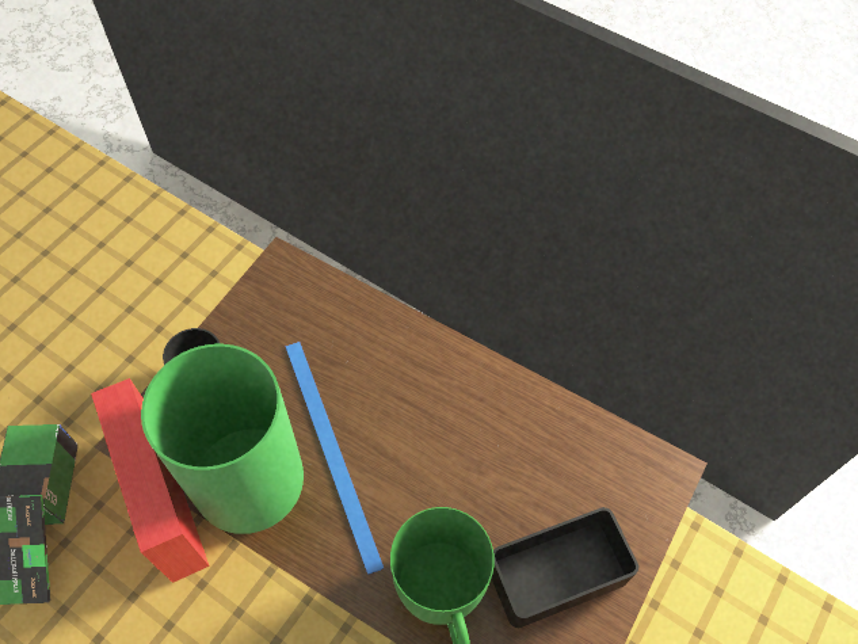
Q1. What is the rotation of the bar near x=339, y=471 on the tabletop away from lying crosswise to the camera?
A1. 68 deg

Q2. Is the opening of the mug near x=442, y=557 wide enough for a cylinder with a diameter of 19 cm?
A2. nope

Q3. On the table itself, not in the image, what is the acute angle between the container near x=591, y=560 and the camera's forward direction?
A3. 68 deg

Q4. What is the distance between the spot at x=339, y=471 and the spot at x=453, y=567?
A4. 15 cm

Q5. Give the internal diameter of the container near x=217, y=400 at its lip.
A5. 11 cm

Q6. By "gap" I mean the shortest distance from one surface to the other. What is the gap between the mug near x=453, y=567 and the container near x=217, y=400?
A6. 12 cm

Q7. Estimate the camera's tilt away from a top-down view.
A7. 30 deg

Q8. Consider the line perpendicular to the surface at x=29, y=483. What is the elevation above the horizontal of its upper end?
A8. 90 deg

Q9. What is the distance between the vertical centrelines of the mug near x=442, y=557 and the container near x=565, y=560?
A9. 11 cm

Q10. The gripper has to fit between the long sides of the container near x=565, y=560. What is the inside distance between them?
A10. 6 cm

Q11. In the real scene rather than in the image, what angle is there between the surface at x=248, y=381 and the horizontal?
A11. 90 deg

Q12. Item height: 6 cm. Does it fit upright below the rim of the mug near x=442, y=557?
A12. yep

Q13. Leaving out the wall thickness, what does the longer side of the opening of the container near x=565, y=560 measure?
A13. 12 cm

